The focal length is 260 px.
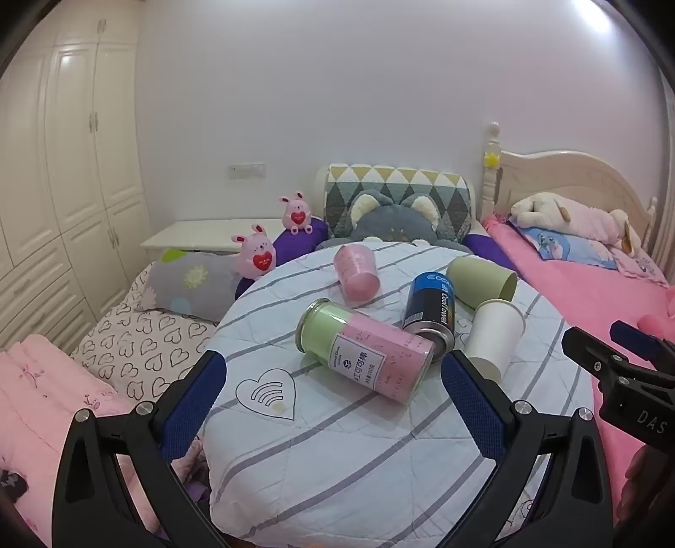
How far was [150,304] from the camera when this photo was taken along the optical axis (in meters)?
0.99

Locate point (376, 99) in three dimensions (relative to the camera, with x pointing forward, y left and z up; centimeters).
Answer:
(98.4, -20.8, 82.2)

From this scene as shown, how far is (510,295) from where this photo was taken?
333 millimetres

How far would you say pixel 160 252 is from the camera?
4.099 feet

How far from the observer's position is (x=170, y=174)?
1374 millimetres

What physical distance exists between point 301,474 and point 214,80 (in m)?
1.63

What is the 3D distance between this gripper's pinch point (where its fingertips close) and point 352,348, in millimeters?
104

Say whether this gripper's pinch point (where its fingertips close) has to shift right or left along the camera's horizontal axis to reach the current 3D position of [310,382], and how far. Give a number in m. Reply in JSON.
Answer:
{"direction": "left", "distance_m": 0.022}

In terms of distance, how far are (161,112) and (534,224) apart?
2.17 metres

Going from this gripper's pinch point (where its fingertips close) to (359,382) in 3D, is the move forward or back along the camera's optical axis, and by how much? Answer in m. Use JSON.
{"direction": "forward", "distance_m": 0.101}

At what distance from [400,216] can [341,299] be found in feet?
2.23

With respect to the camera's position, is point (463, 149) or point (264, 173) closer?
point (463, 149)

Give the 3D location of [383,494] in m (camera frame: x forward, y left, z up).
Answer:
(0.149, -0.041, -0.171)

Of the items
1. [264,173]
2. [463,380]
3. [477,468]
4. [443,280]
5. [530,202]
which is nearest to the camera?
[463,380]

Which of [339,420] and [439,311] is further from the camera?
[439,311]

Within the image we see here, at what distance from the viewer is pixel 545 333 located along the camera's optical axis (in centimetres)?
28.6

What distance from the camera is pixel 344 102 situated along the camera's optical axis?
1.02 m

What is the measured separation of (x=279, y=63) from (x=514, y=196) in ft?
4.46

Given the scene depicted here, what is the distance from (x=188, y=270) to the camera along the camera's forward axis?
1.01 meters

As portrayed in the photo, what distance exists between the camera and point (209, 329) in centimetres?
91.7

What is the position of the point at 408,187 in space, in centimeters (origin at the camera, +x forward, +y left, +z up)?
(104.2, -33.0, 38.8)

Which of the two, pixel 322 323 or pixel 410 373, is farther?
pixel 322 323

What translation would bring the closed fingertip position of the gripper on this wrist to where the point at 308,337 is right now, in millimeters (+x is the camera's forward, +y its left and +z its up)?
(125, 23, -25)

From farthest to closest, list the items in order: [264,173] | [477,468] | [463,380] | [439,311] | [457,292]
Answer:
1. [264,173]
2. [457,292]
3. [439,311]
4. [477,468]
5. [463,380]

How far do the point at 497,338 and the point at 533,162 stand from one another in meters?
1.26

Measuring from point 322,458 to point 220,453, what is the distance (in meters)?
0.10

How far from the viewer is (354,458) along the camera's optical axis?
0.18m
